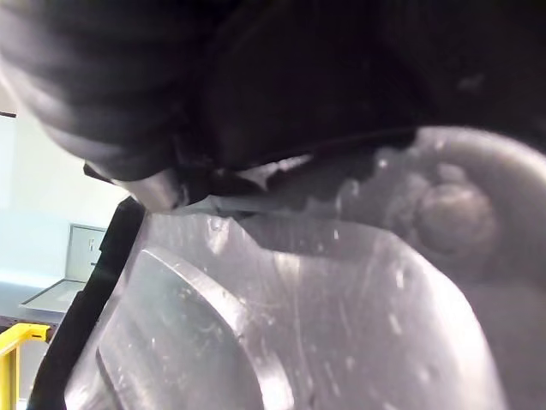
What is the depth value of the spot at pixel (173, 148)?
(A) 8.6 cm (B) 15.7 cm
A
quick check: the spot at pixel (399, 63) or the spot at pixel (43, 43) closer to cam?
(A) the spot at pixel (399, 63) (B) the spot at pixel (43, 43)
B
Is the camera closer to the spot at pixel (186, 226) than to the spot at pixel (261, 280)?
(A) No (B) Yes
A
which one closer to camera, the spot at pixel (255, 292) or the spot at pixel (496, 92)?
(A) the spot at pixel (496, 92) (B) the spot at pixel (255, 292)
A
